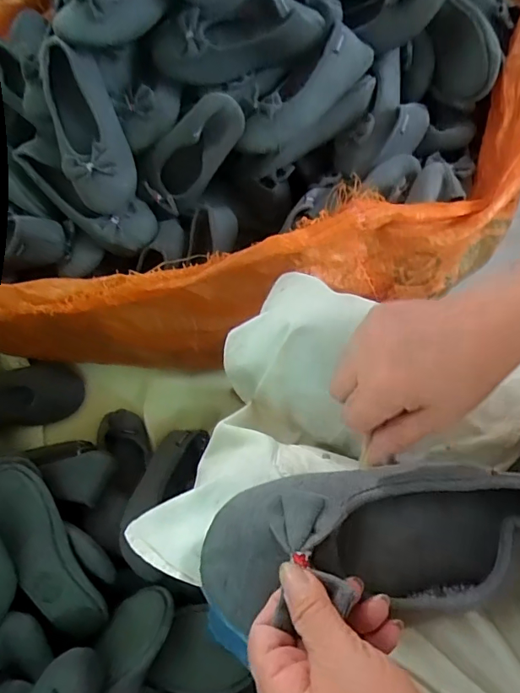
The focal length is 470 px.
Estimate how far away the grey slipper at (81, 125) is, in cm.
68.5
